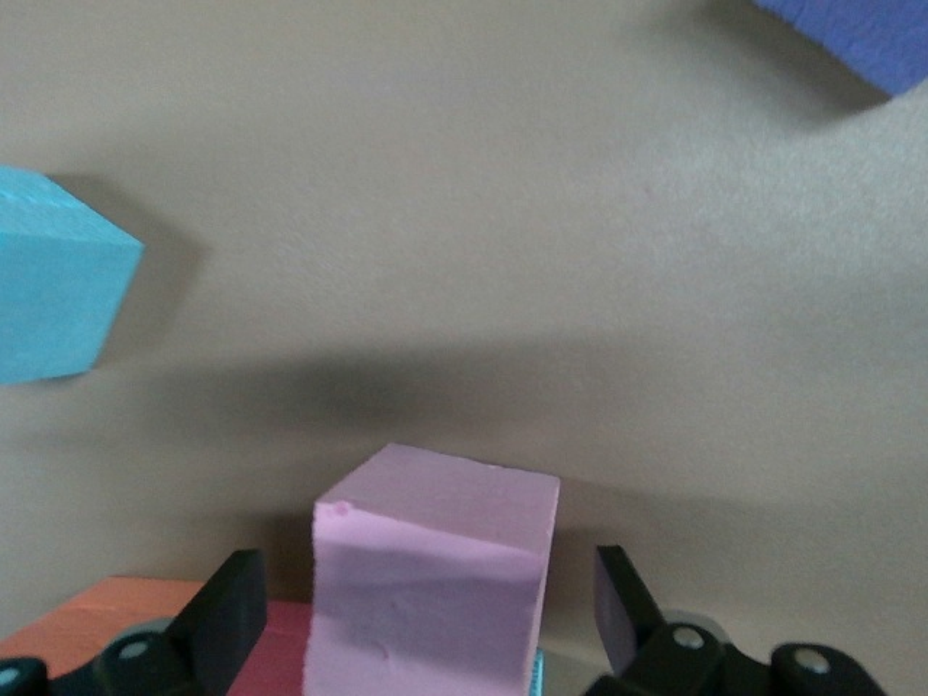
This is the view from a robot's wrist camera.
I need to move sideways to line up with the blue block at (68,261), and the move is 13 centimeters to the left.
The pink block at (432,543) sits 3 centimeters from the gripper's fingertips.
Per the wrist feed, pointing the jaws at the blue block at (68,261) needs a move up.
Projected onto the approach axis, the distance from the fingertips to the blue block at (68,261) comes to 4 centimeters.
